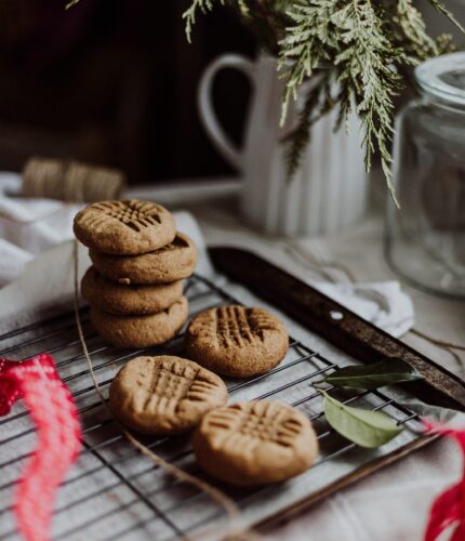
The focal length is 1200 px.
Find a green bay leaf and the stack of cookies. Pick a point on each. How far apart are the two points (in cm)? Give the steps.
Green bay leaf: at (374, 374), depth ≈ 65.7 cm
Stack of cookies: at (135, 272), depth ≈ 66.3 cm
Difference in the image plane ≈ 14.3 cm
Depth difference = 66.3 - 65.7 = 0.6 cm
Total distance = sqrt(difference in the image plane^2 + depth difference^2) = sqrt(14.3^2 + 0.6^2) = 14.3 cm
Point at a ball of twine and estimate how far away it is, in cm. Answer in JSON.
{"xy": [70, 181], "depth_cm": 84.9}
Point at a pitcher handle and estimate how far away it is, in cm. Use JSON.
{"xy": [209, 108], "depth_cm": 87.1}
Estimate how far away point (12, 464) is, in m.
0.614
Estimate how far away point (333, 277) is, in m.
0.803
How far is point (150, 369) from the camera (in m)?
0.649
